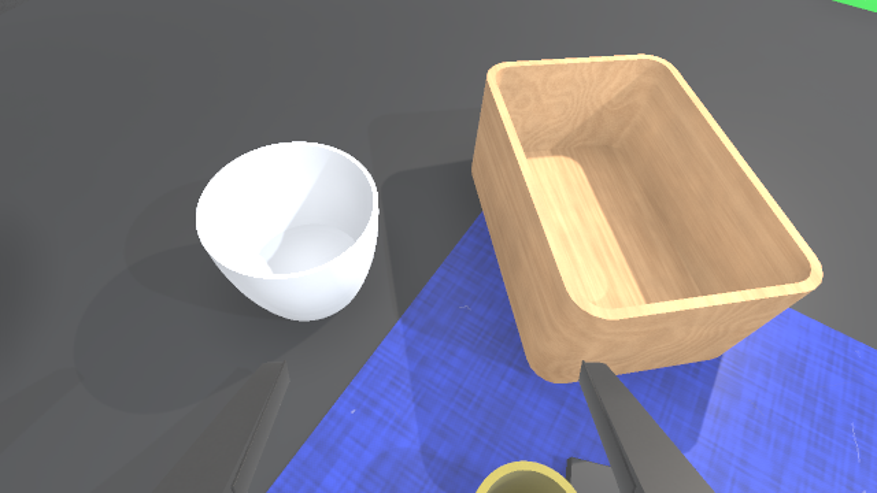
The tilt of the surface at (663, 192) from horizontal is 90°.
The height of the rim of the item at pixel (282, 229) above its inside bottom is 6.5 centimeters.
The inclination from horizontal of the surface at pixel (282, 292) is 86°.
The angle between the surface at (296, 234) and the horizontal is 1°.
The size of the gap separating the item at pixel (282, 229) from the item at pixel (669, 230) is 8.0 centimeters.
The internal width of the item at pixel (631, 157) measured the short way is 12.4 centimeters.
